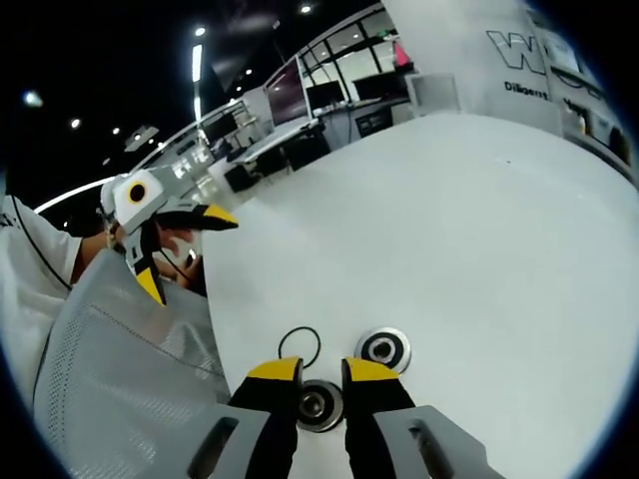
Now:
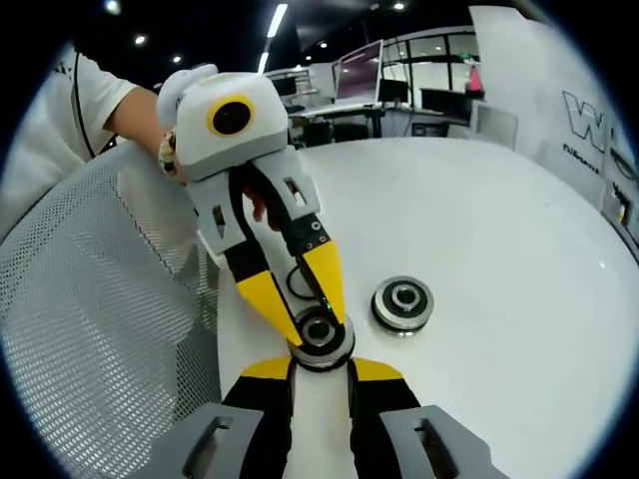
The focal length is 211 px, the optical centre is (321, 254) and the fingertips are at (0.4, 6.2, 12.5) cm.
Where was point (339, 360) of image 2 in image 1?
[332, 425]
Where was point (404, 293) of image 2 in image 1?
[380, 348]
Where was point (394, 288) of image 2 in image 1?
[370, 346]
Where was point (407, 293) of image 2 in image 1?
[383, 347]
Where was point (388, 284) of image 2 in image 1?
[364, 342]
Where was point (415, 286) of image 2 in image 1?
[390, 336]
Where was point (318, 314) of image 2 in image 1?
[309, 390]
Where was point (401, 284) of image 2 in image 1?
[376, 339]
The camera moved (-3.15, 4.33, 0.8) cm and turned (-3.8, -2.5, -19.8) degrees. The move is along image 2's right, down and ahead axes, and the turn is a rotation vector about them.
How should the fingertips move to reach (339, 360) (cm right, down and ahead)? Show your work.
Match in image 1: (332, 425)
Lens distortion: too large to triangulate
Depth by eye ≈ 11.4 cm
Right of the camera ≈ 1.1 cm
Down from the camera ≈ 6.3 cm
Offset = (right, down, depth) − fingertips = (1.1, 6.3, 11.4) − (0.4, 6.2, 12.5) = (0.7, 0.1, -1.1) cm
If I closed now, would that point be between the fingertips? yes
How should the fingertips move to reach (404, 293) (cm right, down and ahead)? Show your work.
Match in image 1: (380, 348)
Lens distortion: too large to triangulate
Depth by eye ≈ 13.5 cm
Right of the camera ≈ 5.7 cm
Down from the camera ≈ 2.7 cm
Offset = (right, down, depth) − fingertips = (5.7, 2.7, 13.5) − (0.4, 6.2, 12.5) = (5.3, -3.5, 1.0) cm
If I closed now, would that point be between the fingertips? no
